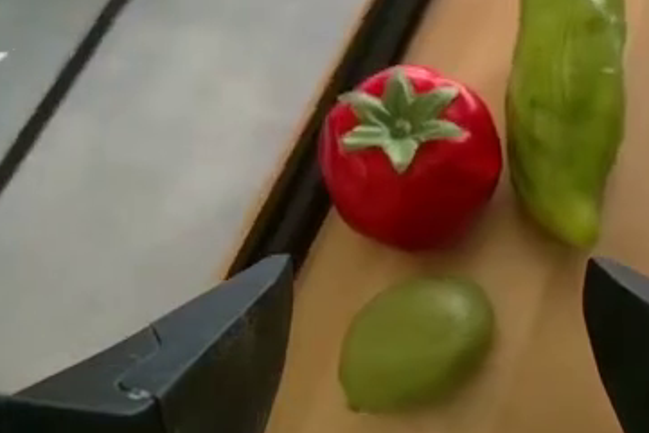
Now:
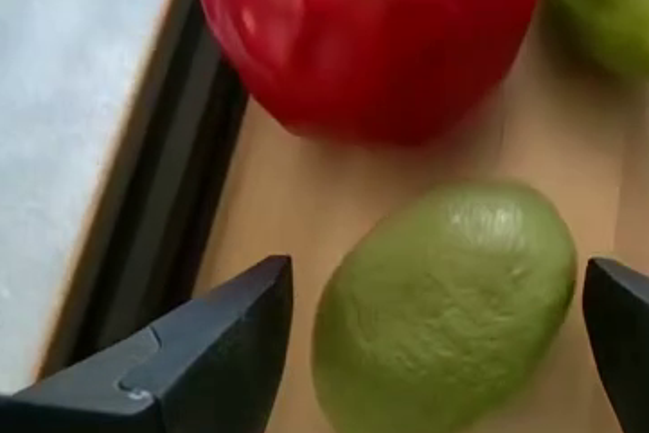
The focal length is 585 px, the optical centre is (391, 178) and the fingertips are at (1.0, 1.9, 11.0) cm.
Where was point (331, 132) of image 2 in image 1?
[374, 237]
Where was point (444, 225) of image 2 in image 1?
[420, 297]
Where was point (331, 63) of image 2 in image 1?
[376, 206]
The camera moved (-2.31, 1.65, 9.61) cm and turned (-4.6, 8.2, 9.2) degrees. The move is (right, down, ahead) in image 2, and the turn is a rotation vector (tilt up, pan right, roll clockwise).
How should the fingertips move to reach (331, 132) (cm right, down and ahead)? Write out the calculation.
Match in image 1: (374, 237)
Lens distortion: small
Corrected for the turn = (374, 237) rotated by (4.6, -8.2, -9.2) degrees = (296, 199)
Parallax in y = 199 - 132 = 67 px
Pixels from centre = 199 - 178 = 21 px
Depth = (focal length × move down - pixels from centre × move ahead) / parallax = (585 × 1.65 - 21 × 9.61) / 67 = (965.25 - 201.81) / 67 = 763.44 / 67 = 11.4 cm
Right of the camera = (x - centre x) × depth / focal length = (331 - 391) × 11.4 / 585 = -1.2 cm
Down from the camera = (y - centre y) × depth / focal length = (132 - 178) × 11.4 / 585 = -0.9 cm
From the fingertips = (right, down, depth) - fingertips = (-1.2, -0.9, 11.4) - (1.0, 1.9, 11.0) = (-2.2, -2.8, 0.4) cm
Would the fingertips close on that exact spot? no
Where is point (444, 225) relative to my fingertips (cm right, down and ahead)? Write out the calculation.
Match in image 1: (420, 297)
Lens distortion: small
Corrected for the turn = (420, 297) rotated by (4.6, -8.2, -9.2) degrees = (351, 250)
Parallax in x = 351 - 444 = -93 px
Pixels from centre = 351 - 391 = -40 px
Depth = (focal length × move right - pixels from centre × move ahead) / parallax = (585 × (-2.31) - (-40) × 9.61) / (-93) = (-1351.35 - (-384.4)) / (-93) = -966.95 / (-93) = 10.4 cm
Right of the camera = (x - centre x) × depth / focal length = (444 - 391) × 10.4 / 585 = 0.9 cm
Down from the camera = (y - centre y) × depth / focal length = (225 - 178) × 10.4 / 585 = 0.8 cm
From the fingertips = (right, down, depth) - fingertips = (0.9, 0.8, 10.4) - (1.0, 1.9, 11.0) = (-0.1, -1.1, -0.6) cm
Would the fingertips close on that exact spot? maybe
